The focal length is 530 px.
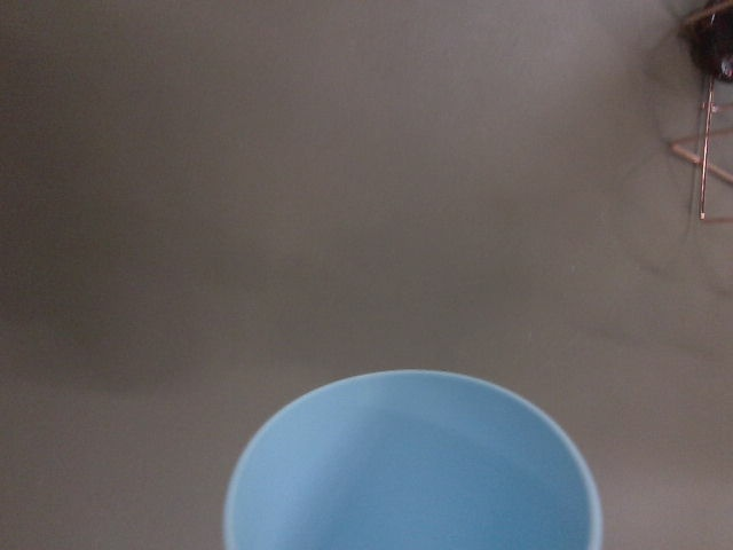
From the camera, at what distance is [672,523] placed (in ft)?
1.219

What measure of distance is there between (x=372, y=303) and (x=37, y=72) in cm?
18.1

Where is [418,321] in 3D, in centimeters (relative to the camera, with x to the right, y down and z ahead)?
(2.8, 2.4, 29.2)

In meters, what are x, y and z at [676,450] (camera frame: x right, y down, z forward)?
(0.221, 0.124, 0.380)

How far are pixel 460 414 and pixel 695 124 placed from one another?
1.271ft

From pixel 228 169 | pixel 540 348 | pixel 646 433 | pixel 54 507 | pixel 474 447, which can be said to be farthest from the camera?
pixel 646 433

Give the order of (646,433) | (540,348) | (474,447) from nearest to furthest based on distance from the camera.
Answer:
(474,447) < (540,348) < (646,433)

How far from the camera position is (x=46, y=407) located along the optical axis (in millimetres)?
211

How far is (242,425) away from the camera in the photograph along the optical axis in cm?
24.4

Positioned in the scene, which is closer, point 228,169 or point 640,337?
point 228,169

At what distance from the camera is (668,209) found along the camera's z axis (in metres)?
0.401

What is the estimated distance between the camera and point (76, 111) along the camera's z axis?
0.223 meters

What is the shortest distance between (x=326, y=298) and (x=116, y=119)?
0.124 metres

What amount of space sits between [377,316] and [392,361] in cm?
2.5

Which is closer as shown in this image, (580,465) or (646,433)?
(580,465)

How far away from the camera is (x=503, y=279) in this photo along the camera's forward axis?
1.056 ft

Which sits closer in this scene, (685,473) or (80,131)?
(80,131)

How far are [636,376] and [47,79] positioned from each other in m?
0.381

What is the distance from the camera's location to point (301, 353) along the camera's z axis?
260 mm

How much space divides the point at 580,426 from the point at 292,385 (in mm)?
195

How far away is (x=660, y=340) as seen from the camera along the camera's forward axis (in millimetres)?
383

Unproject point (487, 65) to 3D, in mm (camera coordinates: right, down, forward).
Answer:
(75, -133, 333)

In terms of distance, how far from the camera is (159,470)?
22.8cm
